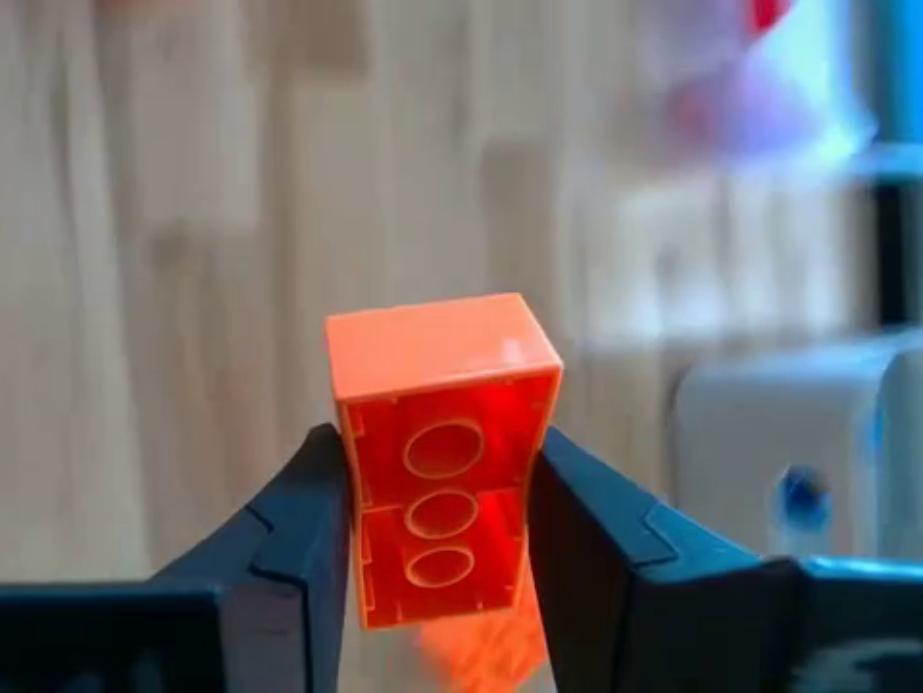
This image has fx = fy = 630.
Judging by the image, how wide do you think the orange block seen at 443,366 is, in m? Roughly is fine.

about 0.03 m

